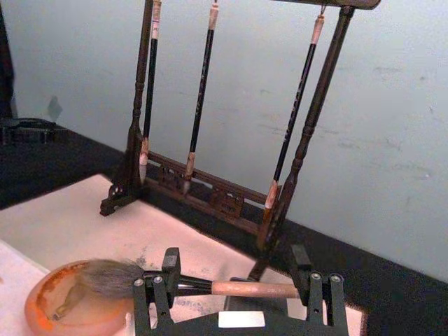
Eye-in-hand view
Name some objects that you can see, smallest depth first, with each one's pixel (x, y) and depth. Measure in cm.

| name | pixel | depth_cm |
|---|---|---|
| orange bowl | [94, 315] | 26.8 |
| dark wooden brush rack | [225, 200] | 38.7 |

